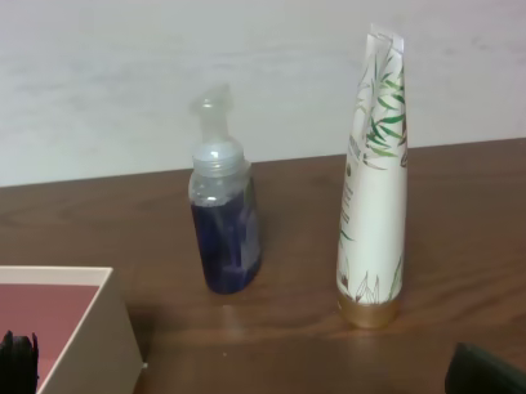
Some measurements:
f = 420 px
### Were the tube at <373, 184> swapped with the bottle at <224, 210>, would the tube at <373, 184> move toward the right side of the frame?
no

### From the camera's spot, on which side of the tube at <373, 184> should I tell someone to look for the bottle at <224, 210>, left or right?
left

